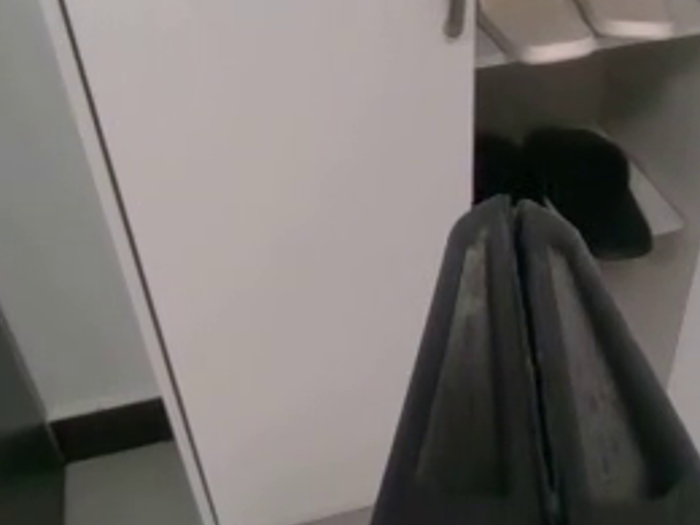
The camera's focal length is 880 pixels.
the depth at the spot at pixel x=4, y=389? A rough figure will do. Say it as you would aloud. eight hundred ninety-nine millimetres
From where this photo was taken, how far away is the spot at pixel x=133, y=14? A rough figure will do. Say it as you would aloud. five hundred millimetres
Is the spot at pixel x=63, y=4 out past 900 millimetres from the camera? no
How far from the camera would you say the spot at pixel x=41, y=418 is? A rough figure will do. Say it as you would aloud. one thousand thirteen millimetres
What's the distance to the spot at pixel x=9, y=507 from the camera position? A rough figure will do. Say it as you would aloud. eight hundred forty-six millimetres
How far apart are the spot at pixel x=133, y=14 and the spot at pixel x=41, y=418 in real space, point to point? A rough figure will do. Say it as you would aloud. six hundred thirty-six millimetres
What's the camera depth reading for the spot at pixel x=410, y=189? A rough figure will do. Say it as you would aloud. six hundred nineteen millimetres
